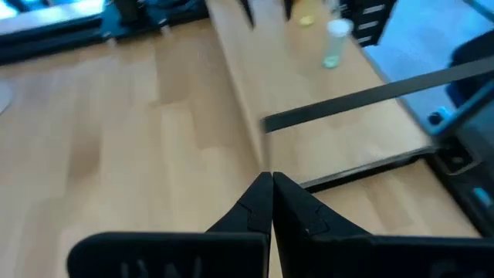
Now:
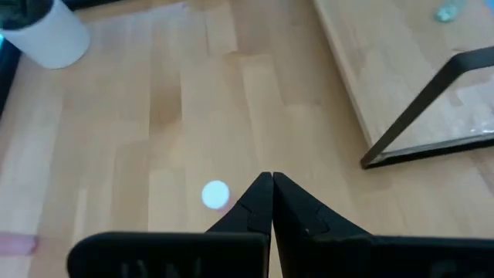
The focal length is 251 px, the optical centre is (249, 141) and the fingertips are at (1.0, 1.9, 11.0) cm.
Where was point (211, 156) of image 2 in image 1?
[126, 206]
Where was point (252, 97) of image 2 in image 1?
[169, 144]
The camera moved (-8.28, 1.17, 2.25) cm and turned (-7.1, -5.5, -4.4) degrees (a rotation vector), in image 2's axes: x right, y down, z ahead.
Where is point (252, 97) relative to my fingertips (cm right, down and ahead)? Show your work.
Same point in image 1: (169, 144)
Lens distortion: small
Without the rotation = (169, 144) rotated by (7.1, 5.5, 4.4) degrees = (196, 108)
Disparity in x = 196 − 252 = -56 px
Pixels from centre = 196 − 249 = -53 px
Depth = (focal length × move right − pixels from centre × move ahead) ÷ disparity = (251 × (-8.28) − (-53) × 2.25) ÷ (-56) = (-2078.28 − (-119.25)) ÷ (-56) = -1959.03 ÷ (-56) = 35.0 cm
Right of the camera = (x − centre x) × depth ÷ focal length = (252 − 249) × 35.0 ÷ 251 = 0.4 cm
Down from the camera = (y − centre y) × depth ÷ focal length = (97 − 141) × 35.0 ÷ 251 = -6.1 cm
From the fingertips = (right, down, depth) − fingertips = (0.4, -6.1, 35.0) − (1.0, 1.9, 11.0) = (-0.6, -8.0, 24.0) cm
Between the fingers? no
